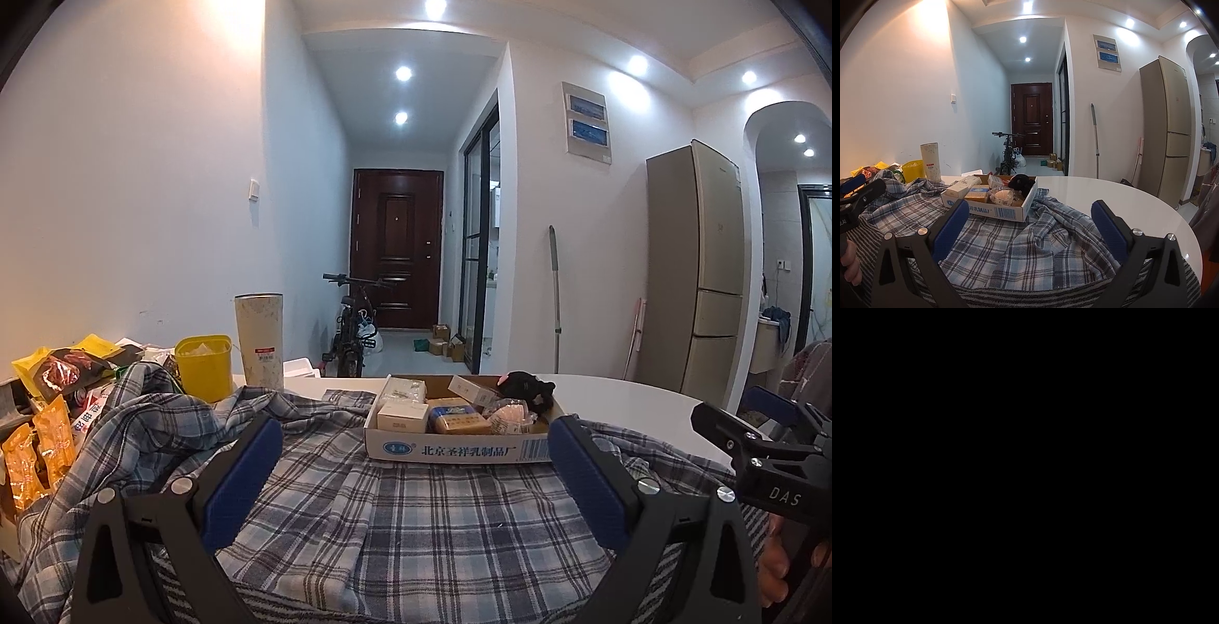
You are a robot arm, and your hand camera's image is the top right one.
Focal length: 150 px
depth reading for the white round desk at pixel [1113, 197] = 0.40 meters
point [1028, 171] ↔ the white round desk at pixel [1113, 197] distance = 2.73 meters
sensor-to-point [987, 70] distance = 2.13 meters
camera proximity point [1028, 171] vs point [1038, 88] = Point [1028, 171]
